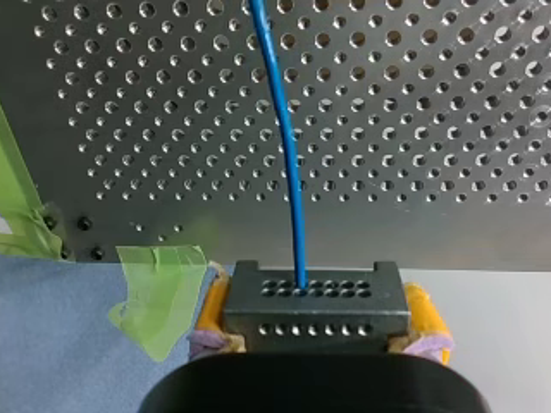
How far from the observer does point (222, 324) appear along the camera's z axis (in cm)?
11.5

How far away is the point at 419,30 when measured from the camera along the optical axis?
29.0 cm

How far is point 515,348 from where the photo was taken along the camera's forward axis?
437 millimetres

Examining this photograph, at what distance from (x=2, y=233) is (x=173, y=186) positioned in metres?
0.168

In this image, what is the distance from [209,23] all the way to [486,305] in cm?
29.9

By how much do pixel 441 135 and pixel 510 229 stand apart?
9.4 cm

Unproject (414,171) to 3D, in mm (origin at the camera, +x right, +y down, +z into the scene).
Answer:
(93, -24, 343)

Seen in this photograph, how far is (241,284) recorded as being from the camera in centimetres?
12.1

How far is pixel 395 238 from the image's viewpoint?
380mm

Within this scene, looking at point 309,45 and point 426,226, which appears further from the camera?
point 426,226

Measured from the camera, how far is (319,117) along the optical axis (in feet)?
1.086

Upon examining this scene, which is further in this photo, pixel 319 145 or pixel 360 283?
pixel 319 145

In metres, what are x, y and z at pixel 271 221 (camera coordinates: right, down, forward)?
(-0.003, 0.011, 0.388)

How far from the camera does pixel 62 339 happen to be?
544 mm

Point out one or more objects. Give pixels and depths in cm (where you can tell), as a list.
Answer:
- cable [283,129]
- black connector [357,302]: 11.4 cm

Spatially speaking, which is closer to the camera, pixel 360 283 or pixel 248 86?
pixel 360 283

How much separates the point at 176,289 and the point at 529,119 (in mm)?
291

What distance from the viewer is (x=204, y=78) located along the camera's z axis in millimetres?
327
